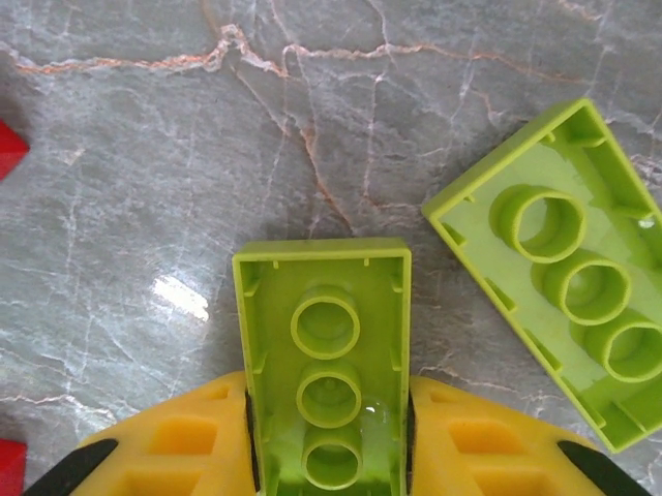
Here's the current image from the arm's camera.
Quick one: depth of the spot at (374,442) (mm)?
89 mm

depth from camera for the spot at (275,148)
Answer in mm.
81 mm

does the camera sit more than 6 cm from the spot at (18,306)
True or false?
true

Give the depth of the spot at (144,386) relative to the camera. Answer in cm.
9.6 cm

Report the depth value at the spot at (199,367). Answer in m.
0.094 m

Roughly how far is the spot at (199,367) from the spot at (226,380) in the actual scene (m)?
0.013 m

